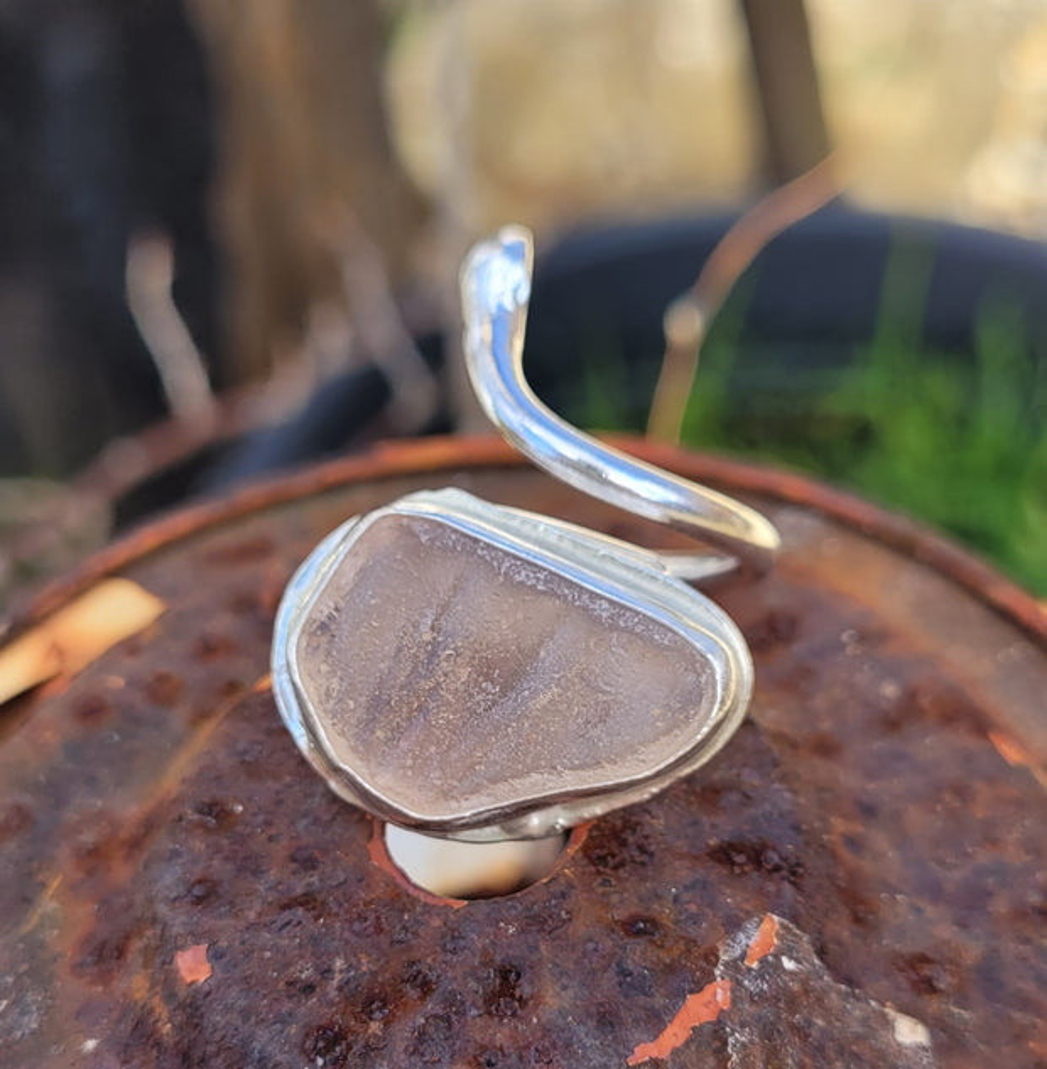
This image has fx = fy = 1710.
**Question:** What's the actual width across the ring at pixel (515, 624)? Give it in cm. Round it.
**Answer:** 2 cm

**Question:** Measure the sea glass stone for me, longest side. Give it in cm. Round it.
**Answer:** 2 cm

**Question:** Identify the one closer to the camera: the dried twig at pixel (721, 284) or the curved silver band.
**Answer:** the curved silver band

